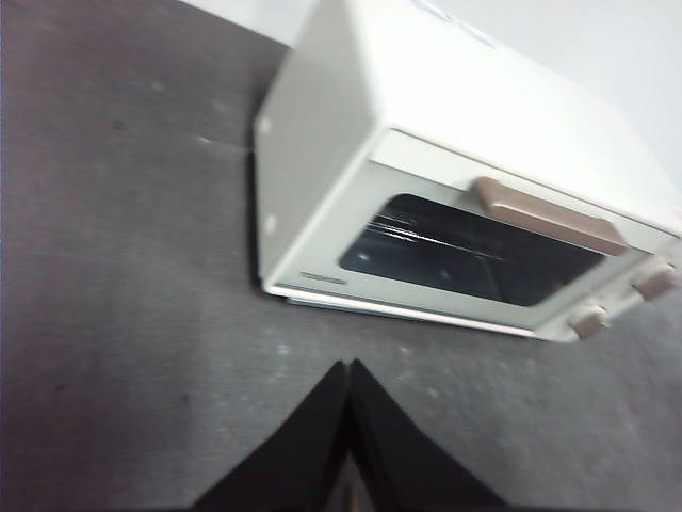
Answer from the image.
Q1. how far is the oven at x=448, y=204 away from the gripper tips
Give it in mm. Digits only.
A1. 221

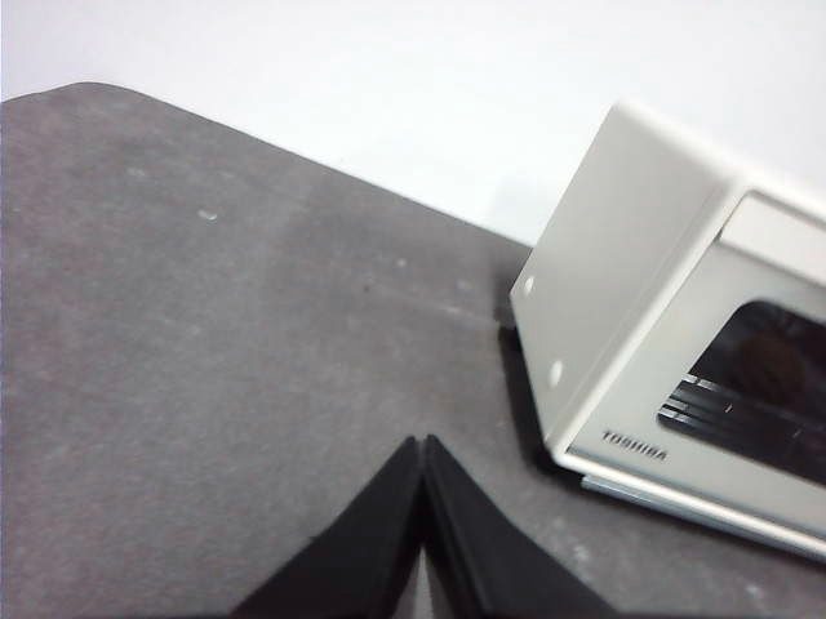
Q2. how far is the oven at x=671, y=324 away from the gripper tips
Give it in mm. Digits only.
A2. 214

